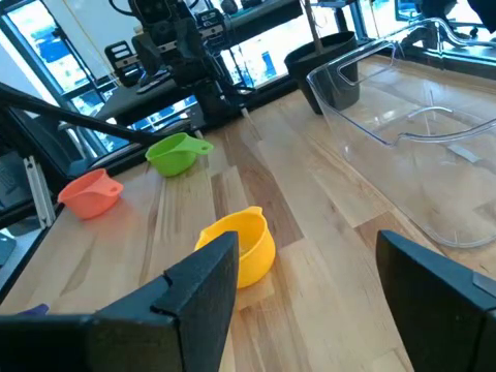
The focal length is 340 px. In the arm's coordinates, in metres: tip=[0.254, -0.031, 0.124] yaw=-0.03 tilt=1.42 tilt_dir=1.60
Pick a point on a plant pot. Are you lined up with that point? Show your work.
Plant pot: pixel (305, 61)
Going straight down, the gripper lands: below the picture
Gap right in the picture ≈ 0.019 m
Gap up in the picture ≈ 0.441 m
Picture right, in the arm's axes = (cos(yaw), sin(yaw)) = (cos(-0.03), sin(-0.03)) = (1.000, -0.030)
Picture up, in the arm's axes = (-sin(yaw), cos(yaw)) = (0.030, 1.000)
Move = gap right × picture right + gap up × picture up = 0.019 × (1.000, -0.030) + 0.441 × (0.030, 1.000) = (0.032, 0.440) m
New position = tip + move = (0.254, -0.031) + (0.032, 0.440) = (0.286, 0.409) m
Length of the move = √(0.032² + 0.440²) = 0.441 m
Lined up (within 0.02 m)? 0.441 ≥ 0.02, so no
